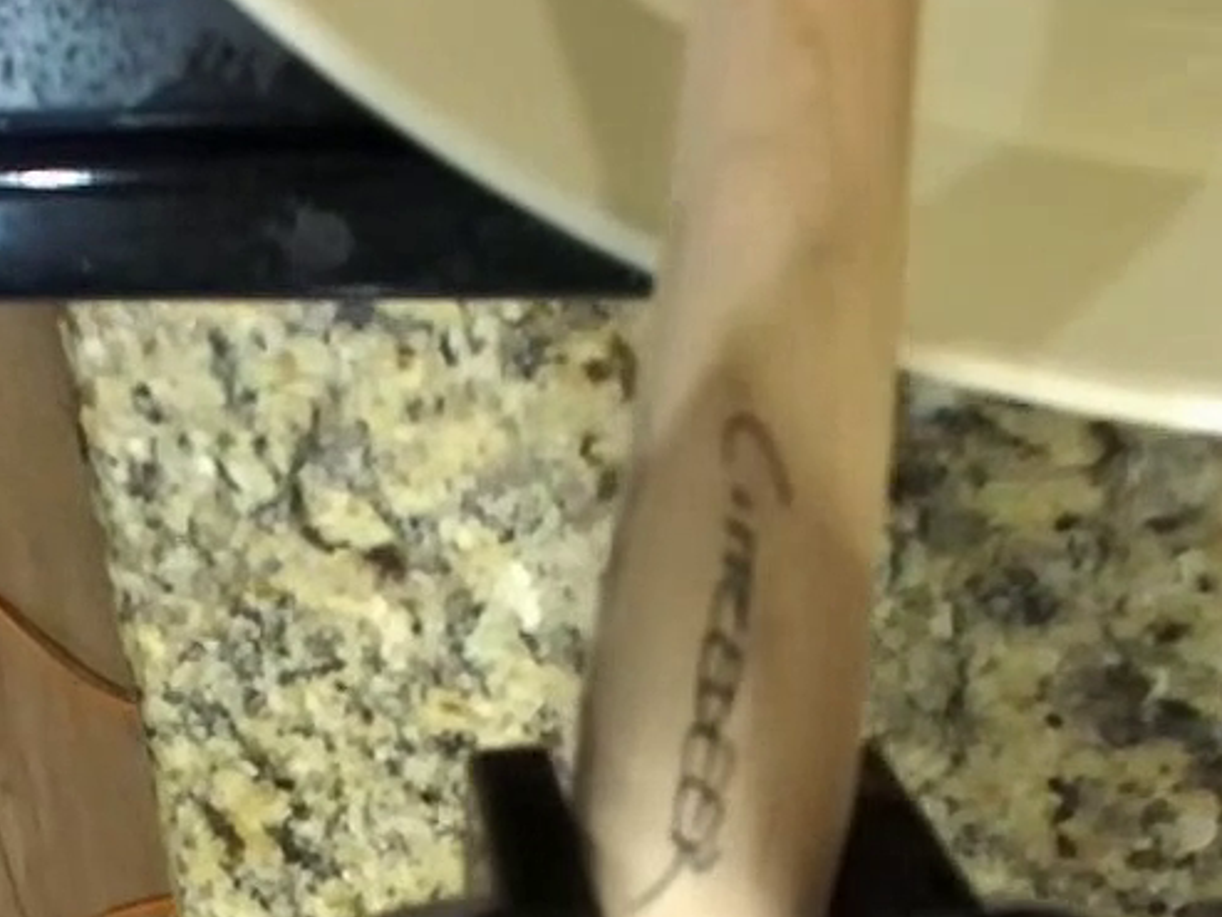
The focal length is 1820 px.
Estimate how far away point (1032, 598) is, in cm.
30.4
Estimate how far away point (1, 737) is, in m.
1.596
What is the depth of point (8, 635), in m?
1.523
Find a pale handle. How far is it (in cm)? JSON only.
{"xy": [734, 605], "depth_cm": 14.0}
